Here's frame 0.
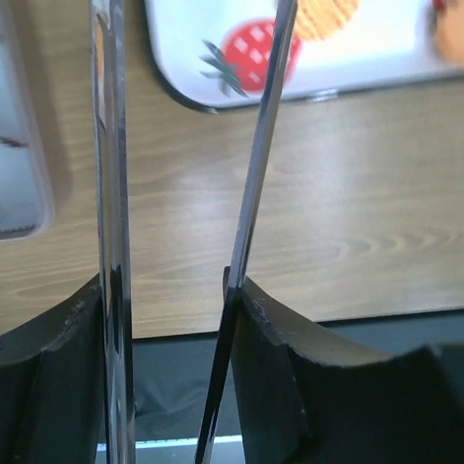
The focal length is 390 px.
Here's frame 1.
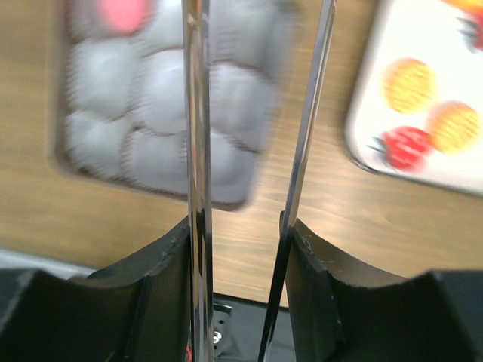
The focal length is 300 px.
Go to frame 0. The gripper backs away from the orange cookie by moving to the left.
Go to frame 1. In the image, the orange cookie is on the right.
